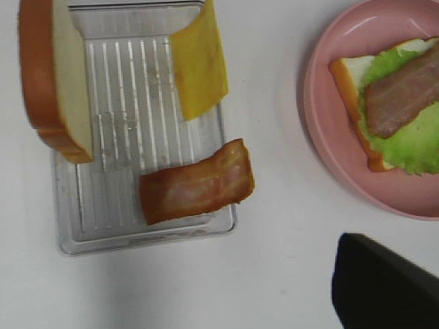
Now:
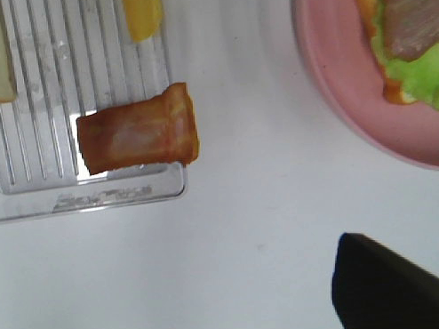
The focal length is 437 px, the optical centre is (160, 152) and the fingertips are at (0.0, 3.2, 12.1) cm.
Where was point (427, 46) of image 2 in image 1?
[396, 129]
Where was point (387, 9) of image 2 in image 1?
[368, 101]
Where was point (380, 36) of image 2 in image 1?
[364, 120]
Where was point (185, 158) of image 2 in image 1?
[238, 198]
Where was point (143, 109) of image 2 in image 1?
[192, 170]
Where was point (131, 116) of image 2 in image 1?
[183, 175]
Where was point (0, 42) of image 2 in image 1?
[88, 116]
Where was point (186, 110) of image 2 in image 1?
[242, 157]
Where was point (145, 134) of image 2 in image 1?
[193, 190]
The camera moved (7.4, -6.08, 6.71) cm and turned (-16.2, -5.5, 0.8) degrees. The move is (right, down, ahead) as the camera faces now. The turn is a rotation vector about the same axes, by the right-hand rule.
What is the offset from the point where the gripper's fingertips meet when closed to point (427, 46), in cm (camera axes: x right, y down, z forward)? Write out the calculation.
Match in image 1: (396, 129)
Lens distortion: small
With the camera's turn undone = (396, 129) rotated by (16.2, 5.5, -0.8) degrees = (469, -10)
Shift in y = -10 - 46 = -56 px
Pixels from centre = -10 - 152 = -162 px
Depth = (focal length * move down - pixels from centre * move ahead) / shift = (437 * (-6.08) - (-162) * 6.71) / (-56) = (-2656.96 - (-1087.02)) / (-56) = -1569.94 / (-56) = 28.0 cm
Right of the camera ≈ 16.9 cm
Down from the camera ≈ -6.7 cm
Offset = (right, down, depth) - fingertips = (16.9, -6.7, 28.0) - (0.0, 3.2, 12.1) = (16.9, -9.9, 15.9) cm
Would closing now pinch that exact spot? no
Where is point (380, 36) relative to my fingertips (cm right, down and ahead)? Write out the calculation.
Match in image 1: (364, 120)
Lens distortion: small
With the camera's turn undone = (364, 120) rotated by (16.2, 5.5, -0.8) degrees = (433, -20)
Shift in y = -20 - 36 = -56 px
Pixels from centre = -20 - 152 = -172 px
Depth = (focal length * move down - pixels from centre * move ahead) / shift = (437 * (-6.08) - (-172) * 6.71) / (-56) = (-2656.96 - (-1154.12)) / (-56) = -1502.84 / (-56) = 26.8 cm
Right of the camera ≈ 13.4 cm
Down from the camera ≈ -6.9 cm
Offset = (right, down, depth) - fingertips = (13.4, -6.9, 26.8) - (0.0, 3.2, 12.1) = (13.4, -10.1, 14.7) cm
Would closing now pinch that exact spot? no
